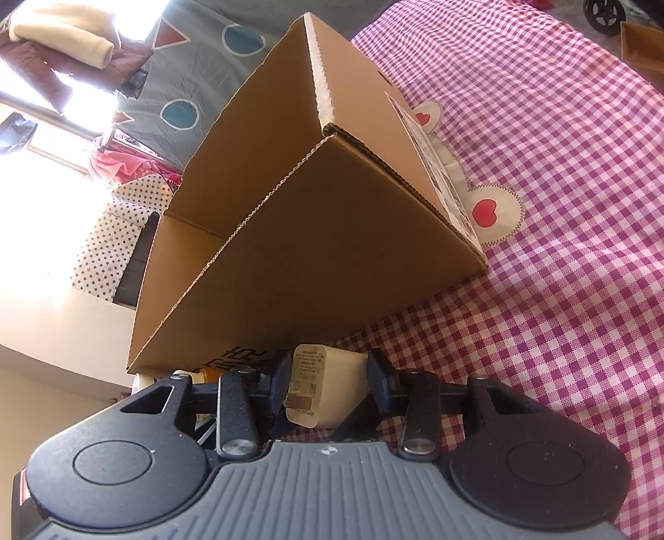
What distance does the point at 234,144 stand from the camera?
10.94 inches

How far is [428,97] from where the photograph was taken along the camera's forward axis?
205 millimetres

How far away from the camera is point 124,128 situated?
1276mm

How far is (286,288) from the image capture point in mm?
128

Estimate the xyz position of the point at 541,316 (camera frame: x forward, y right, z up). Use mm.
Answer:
(111, 91, -14)

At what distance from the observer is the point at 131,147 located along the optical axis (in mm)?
1424

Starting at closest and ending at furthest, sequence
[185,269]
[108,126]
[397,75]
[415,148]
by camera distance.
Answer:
[415,148] < [397,75] < [185,269] < [108,126]

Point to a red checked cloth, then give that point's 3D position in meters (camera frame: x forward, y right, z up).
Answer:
(539,290), at (0.112, 0.090, -0.003)

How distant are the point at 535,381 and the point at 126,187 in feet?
4.756

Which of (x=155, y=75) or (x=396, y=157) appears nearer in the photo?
(x=396, y=157)

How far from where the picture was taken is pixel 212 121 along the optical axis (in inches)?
53.43

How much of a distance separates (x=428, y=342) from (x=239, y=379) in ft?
0.322

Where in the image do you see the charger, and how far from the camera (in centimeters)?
(327,386), 12.5 centimeters

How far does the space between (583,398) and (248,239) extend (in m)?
0.138

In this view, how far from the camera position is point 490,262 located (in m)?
0.137

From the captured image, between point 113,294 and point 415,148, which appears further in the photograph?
point 113,294

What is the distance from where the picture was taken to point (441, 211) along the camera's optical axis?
0.341 feet

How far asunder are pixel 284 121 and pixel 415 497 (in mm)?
295

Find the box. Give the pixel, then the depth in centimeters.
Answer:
[332, 249], 10.9 centimeters

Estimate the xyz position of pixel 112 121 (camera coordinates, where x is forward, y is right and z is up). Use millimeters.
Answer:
(1222, -1193, 893)
